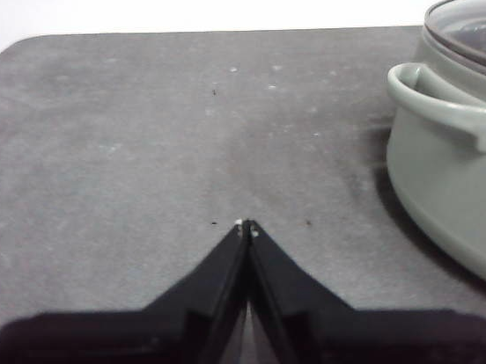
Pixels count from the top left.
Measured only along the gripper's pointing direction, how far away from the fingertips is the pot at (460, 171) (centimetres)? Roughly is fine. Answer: 10
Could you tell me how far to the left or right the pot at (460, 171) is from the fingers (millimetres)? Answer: 122 to the right
